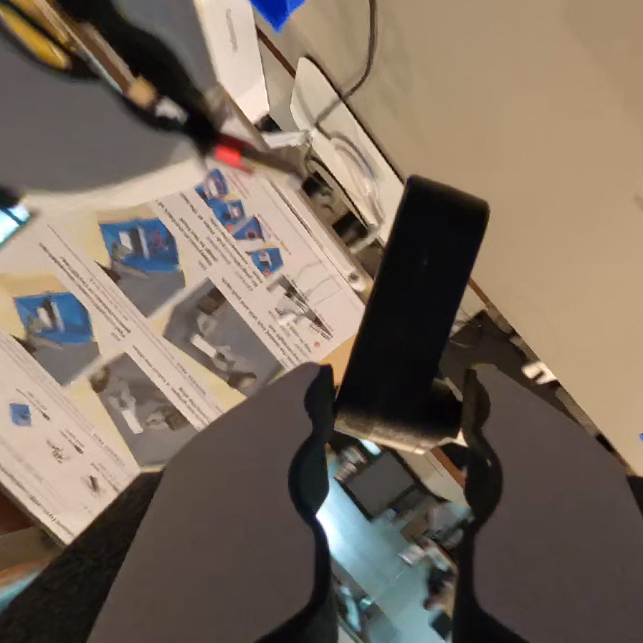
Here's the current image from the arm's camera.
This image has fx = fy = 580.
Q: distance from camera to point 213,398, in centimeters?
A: 64 cm.
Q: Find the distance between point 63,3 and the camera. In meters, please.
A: 0.12 m.
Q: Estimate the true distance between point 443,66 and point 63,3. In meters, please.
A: 0.39 m.
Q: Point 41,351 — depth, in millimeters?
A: 651 mm.
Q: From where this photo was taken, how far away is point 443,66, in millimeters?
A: 464 mm.
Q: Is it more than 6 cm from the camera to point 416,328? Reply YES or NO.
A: YES.
